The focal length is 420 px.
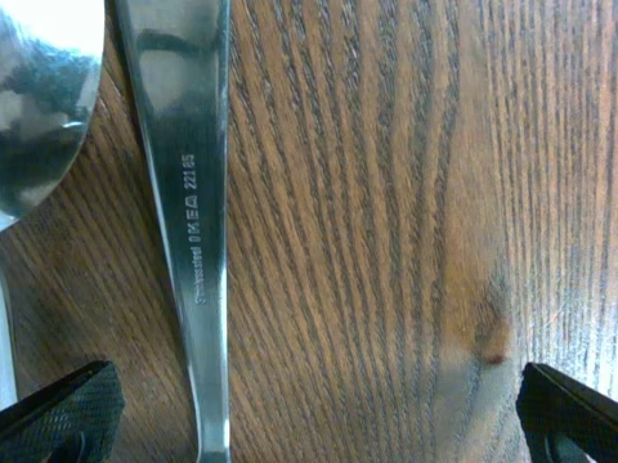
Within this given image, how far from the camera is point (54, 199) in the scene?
8.3 cm

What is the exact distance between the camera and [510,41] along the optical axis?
70 millimetres

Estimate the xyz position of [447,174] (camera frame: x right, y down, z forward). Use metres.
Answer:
(0.027, -0.011, 0.080)

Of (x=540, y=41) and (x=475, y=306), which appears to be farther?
(x=475, y=306)

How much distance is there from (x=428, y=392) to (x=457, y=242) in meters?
0.042

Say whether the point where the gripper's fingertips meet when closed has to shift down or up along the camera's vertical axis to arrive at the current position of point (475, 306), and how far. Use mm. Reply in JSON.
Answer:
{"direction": "up", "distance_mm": 18}

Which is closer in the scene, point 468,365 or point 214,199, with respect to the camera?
point 214,199

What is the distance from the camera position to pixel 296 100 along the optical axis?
7.5 centimetres

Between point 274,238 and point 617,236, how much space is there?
72 millimetres

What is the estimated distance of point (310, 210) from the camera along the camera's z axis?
0.274ft

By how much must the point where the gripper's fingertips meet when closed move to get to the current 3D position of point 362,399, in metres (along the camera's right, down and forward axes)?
(0.012, 0.008, 0.010)

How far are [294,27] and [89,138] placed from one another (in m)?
0.043

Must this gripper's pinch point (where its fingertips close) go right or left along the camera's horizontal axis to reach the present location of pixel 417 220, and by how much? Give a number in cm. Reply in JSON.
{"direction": "right", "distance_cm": 2.1}

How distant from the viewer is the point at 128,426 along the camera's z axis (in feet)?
0.359

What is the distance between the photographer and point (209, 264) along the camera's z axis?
86 mm

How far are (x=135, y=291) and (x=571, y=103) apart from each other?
3.72 inches

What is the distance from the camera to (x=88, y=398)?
3.30 inches

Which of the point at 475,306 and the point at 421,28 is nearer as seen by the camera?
the point at 421,28

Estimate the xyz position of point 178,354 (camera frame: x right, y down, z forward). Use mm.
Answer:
(-31, 29, 99)

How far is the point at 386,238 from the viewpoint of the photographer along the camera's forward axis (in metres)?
0.086

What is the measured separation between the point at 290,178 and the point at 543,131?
0.158ft

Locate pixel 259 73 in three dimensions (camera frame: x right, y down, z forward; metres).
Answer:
(-0.009, -0.028, 0.073)

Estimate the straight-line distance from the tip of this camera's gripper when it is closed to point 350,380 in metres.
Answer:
0.012

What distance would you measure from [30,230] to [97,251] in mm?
14

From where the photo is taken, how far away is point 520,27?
2.73 inches
